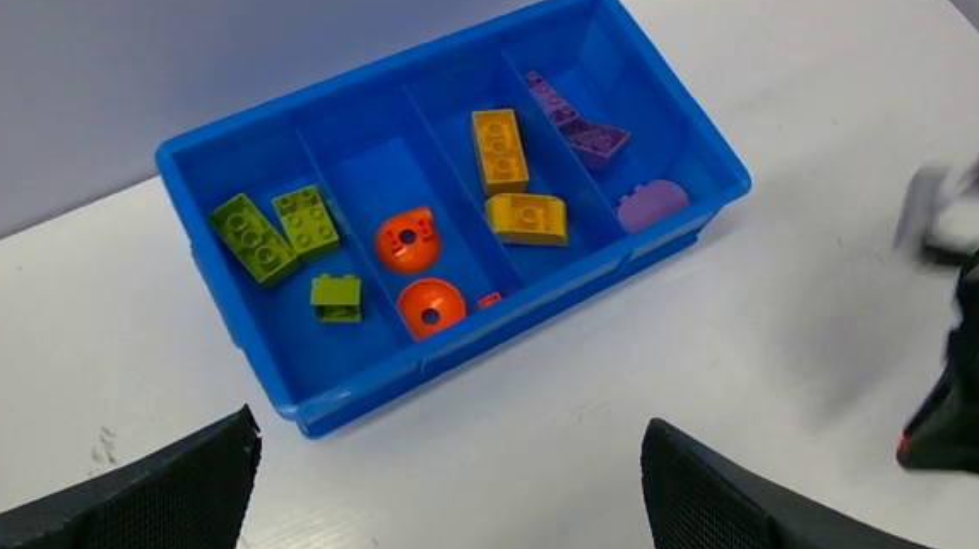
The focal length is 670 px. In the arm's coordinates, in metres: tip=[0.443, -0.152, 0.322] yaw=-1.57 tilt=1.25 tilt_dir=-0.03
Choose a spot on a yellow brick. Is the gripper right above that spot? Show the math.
Yellow brick: at (502, 163)
Going straight down, the gripper lands at: (415, 542)
Offset right in the picture ≈ 0.052 m
Offset up in the picture ≈ 0.276 m
Picture right, in the arm's axes = (cos(yaw), sin(yaw)) = (cos(-1.57), sin(-1.57)) = (0.001, -1.000)
Picture up, in the arm's axes = (-sin(yaw), cos(yaw)) = (1.000, 0.001)
Move = offset right * picture right + offset up * picture up = 0.052 * (0.001, -1.000) + 0.276 * (1.000, 0.001) = (0.276, -0.052) m
Goal = tip + move = (0.443, -0.152) + (0.276, -0.052) = (0.719, -0.204) m
Distance to move = sqrt(0.276^2 + (-0.052)^2) = 0.281 m
Lined up (within 0.02 m)? 0.281 >= 0.02, so no
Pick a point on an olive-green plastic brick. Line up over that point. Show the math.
Olive-green plastic brick: at (243, 228)
Going straight down, the gripper lands at: (415, 542)
Offset right in the picture ≈ -0.129 m
Offset up in the picture ≈ 0.204 m
Picture right, in the arm's axes = (cos(yaw), sin(yaw)) = (cos(-1.57), sin(-1.57)) = (0.001, -1.000)
Picture up, in the arm's axes = (-sin(yaw), cos(yaw)) = (1.000, 0.001)
Move = offset right * picture right + offset up * picture up = -0.129 * (0.001, -1.000) + 0.204 * (1.000, 0.001) = (0.204, 0.129) m
Goal = tip + move = (0.443, -0.152) + (0.204, 0.129) = (0.647, -0.023) m
Distance to move = sqrt(0.204^2 + 0.129^2) = 0.241 m
Already lined up (within 0.02 m)? 0.241 >= 0.02, so no
